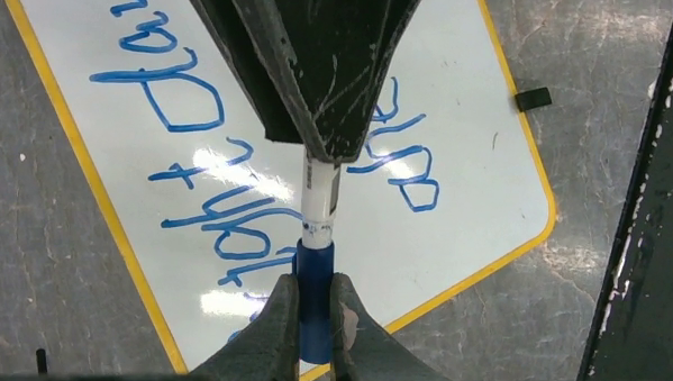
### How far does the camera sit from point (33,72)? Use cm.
46.7 cm

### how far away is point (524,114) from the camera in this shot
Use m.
0.353 m

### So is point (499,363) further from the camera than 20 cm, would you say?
yep

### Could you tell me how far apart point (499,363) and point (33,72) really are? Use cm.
51.0 cm

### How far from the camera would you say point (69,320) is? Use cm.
50.7 cm

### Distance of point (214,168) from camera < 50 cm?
yep

